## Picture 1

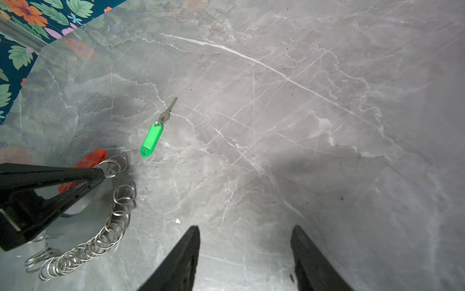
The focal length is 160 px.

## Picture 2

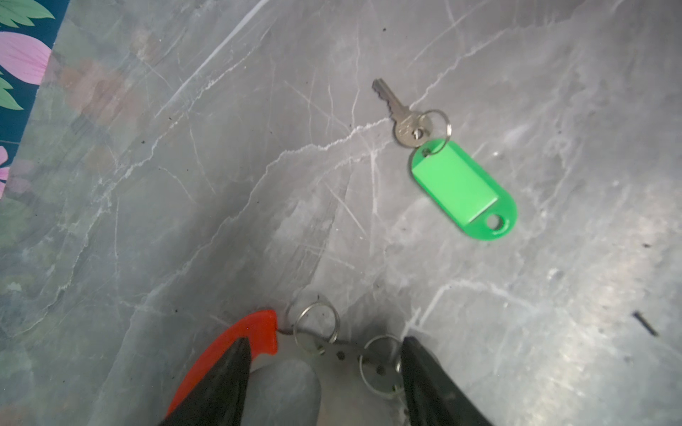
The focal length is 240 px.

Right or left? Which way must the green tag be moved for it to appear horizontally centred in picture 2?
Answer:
Left
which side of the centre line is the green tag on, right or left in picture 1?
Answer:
Left
